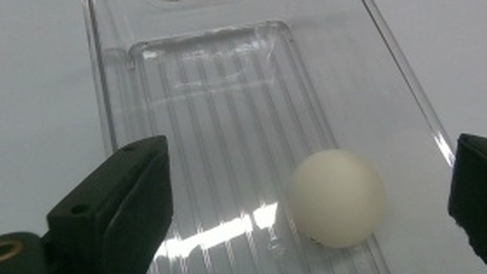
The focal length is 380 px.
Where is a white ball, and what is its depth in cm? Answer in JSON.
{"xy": [335, 196], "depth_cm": 14.4}
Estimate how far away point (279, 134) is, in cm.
19.4
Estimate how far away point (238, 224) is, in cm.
17.3
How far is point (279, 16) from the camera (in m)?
0.23
